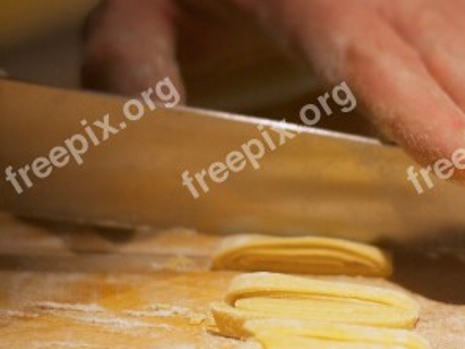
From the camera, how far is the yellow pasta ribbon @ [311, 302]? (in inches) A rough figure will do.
18

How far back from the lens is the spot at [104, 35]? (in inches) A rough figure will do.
21

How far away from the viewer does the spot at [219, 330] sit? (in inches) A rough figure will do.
18

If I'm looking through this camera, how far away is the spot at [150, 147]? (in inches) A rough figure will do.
20

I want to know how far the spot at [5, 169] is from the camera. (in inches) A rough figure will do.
21

